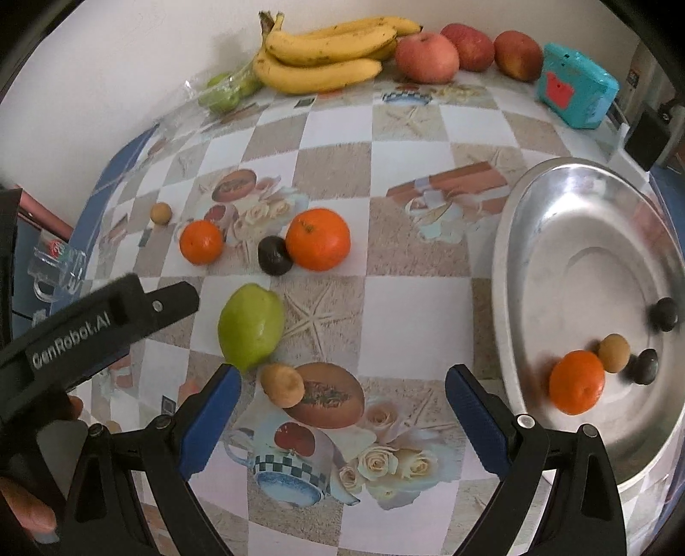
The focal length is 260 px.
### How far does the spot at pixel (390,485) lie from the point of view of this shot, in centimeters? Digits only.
12.0

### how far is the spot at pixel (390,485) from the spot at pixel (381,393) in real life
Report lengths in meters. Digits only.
0.058

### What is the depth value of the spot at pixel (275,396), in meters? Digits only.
0.134

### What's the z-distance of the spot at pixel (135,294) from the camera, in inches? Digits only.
2.6

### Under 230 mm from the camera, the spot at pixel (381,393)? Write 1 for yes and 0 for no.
1

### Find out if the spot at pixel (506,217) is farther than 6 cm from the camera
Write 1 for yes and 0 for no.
1

